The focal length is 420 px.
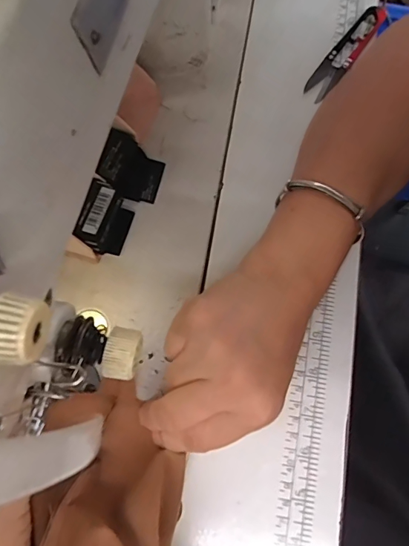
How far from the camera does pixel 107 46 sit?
144 millimetres

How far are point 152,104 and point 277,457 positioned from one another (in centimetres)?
27.2

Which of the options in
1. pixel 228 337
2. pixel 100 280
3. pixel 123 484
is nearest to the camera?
pixel 228 337

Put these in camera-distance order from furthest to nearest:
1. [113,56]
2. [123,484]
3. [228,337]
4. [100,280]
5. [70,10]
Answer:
[100,280] > [123,484] > [228,337] > [113,56] > [70,10]

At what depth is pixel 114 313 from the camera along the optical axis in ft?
0.997

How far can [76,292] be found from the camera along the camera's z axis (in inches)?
12.13

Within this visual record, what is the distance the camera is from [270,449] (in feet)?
0.929

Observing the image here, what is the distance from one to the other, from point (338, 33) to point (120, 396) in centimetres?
34.7

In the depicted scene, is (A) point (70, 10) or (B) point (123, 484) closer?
(A) point (70, 10)

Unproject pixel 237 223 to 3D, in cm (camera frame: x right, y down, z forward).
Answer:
(2.5, -3.7, 31.8)

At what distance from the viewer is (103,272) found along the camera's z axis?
310 mm

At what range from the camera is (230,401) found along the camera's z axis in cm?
22.2

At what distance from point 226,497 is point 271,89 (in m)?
0.310

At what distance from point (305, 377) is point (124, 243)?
0.526 ft

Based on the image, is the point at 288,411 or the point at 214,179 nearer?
the point at 288,411

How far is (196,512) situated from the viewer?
0.899ft

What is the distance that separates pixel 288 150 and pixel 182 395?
0.673ft

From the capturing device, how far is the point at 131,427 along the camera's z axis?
282 millimetres

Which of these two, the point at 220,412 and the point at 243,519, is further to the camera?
the point at 243,519

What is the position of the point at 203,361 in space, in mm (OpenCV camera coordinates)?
(0, 47, 227)

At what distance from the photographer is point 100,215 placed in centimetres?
27.8

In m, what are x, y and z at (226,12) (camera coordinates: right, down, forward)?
(0.019, -0.228, 0.360)

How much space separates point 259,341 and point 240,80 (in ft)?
0.749
